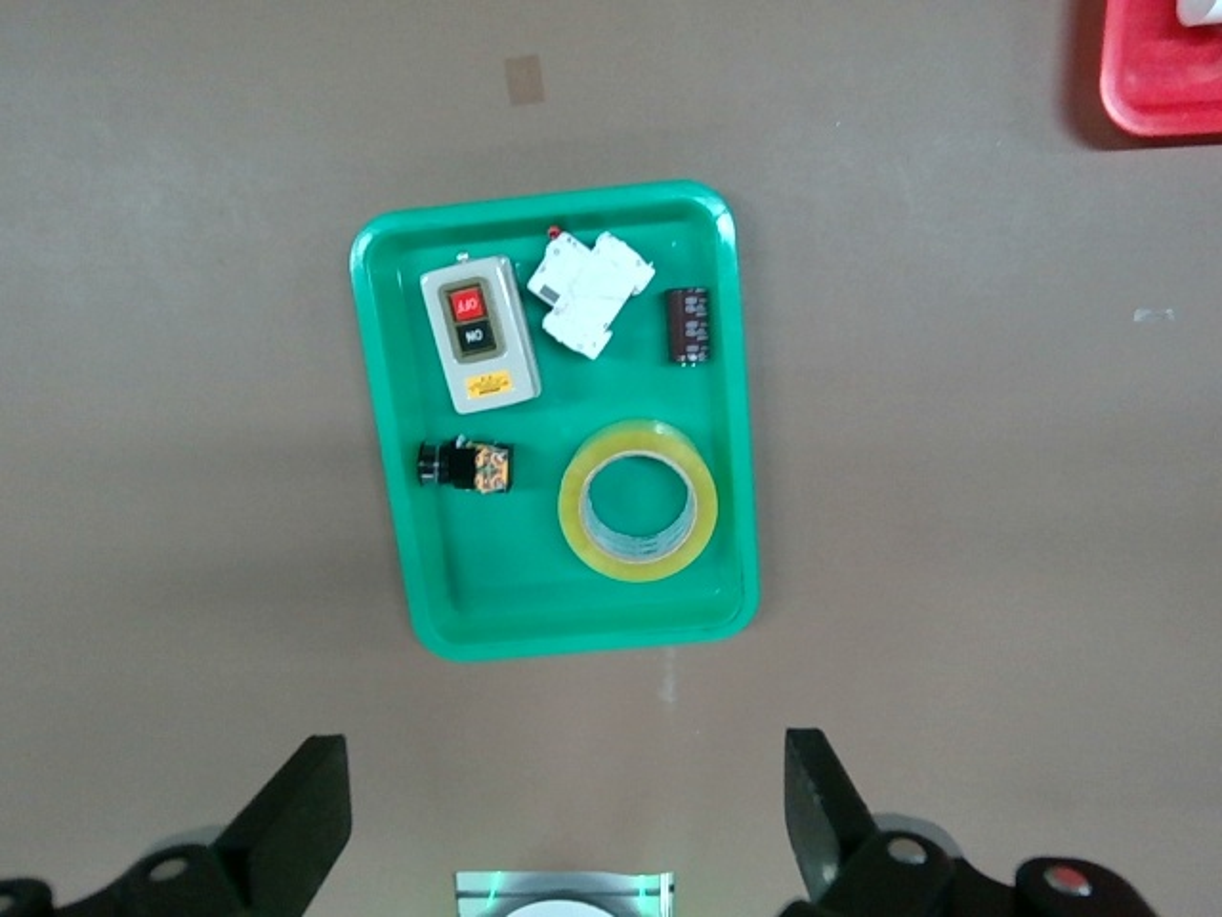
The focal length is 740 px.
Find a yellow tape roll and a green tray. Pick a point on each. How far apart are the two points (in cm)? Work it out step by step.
Yellow tape roll: pixel (638, 558), depth ≈ 53.4 cm
Green tray: pixel (499, 587), depth ≈ 58.7 cm
Gap in the image plane ≈ 11.3 cm
Depth gap = 58.7 − 53.4 = 5.3 cm
Distance = √(gap in the image plane² + depth gap²) = √(11.3² + 5.3²) = 12.5 cm
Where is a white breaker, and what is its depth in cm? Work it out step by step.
Position in the image: (587, 285)
Opposite edges: (550, 333), (616, 239)
Size in pixels = √((616 − 550)² + (333 − 239)²) = 115 px
True size ≈ 7.6 cm
Depth = focal length × true size ÷ size in pixels = 740 × 7.6 ÷ 115 = 48.9 cm
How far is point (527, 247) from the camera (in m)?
0.523
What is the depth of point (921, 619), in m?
0.589
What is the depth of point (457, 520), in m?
0.574
